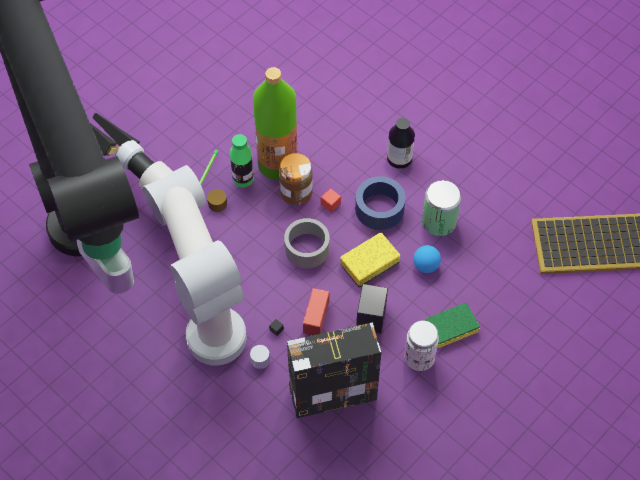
The spot at pixel [311, 166] has a depth from the camera of 8 feet.
The actual distance between the ball at [427, 259] and the jar at [295, 179] is close to 1 foot.
From the lens, the ball at [427, 259] is about 8 feet away.
